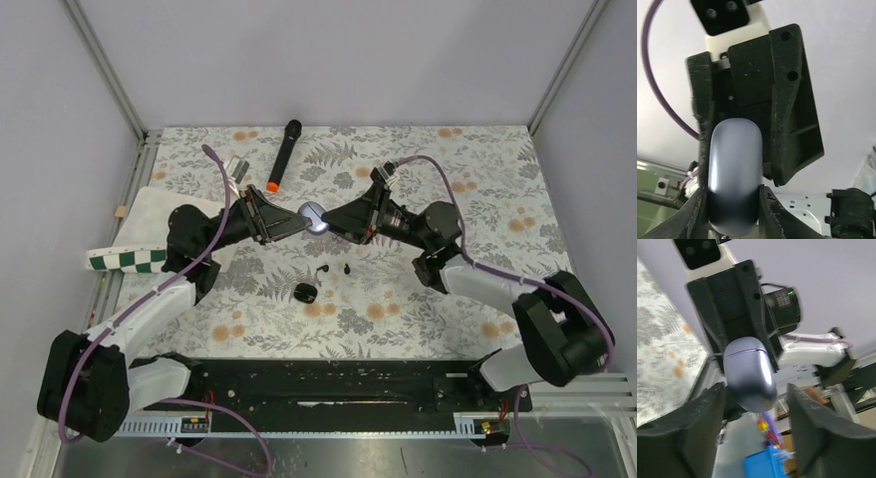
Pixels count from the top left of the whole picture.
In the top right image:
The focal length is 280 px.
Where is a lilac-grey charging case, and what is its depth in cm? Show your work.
Position in the image: (735, 153)
Opposite edges: (732, 236), (737, 118)
Apparent span = √((737 - 732)² + (236 - 118)²) = 118 px
Actual span ≈ 6.0 cm
Depth = focal length · actual span / apparent span = 280 · 6.0 / 118 = 14.2 cm
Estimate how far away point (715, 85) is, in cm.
22.4
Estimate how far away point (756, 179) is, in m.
0.140
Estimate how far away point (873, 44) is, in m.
0.617
